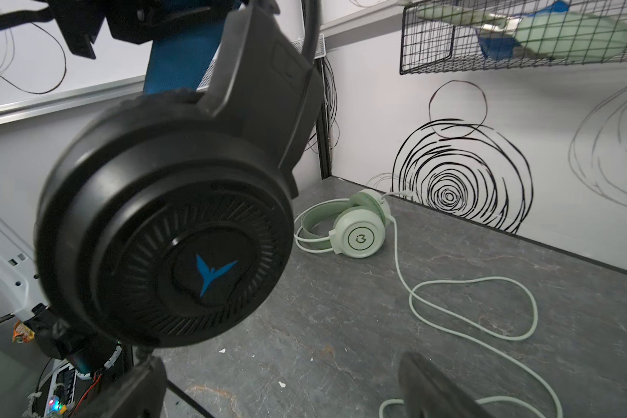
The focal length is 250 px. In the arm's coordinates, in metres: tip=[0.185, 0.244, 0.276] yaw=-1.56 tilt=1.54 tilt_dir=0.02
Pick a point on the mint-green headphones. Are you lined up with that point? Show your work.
Mint-green headphones: pixel (358, 229)
Where the gripper would land if it went straight down: below the image
Gap right in the image ~ 0.126 m
Gap up in the image ~ 0.364 m
Image right, in the arm's axes = (cos(yaw), sin(yaw)) = (cos(-1.56), sin(-1.56)) = (0.011, -1.000)
Image up, in the arm's axes = (-sin(yaw), cos(yaw)) = (1.000, 0.011)
Move = gap right * image right + gap up * image up = 0.126 * (0.011, -1.000) + 0.364 * (1.000, 0.011) = (0.365, -0.122) m
Goal = tip + move = (0.185, 0.244) + (0.365, -0.122) = (0.550, 0.122) m
Length of the move = sqrt(0.365**2 + (-0.122)**2) = 0.385 m
Lined up (within 0.02 m)? 0.385 >= 0.02, so no
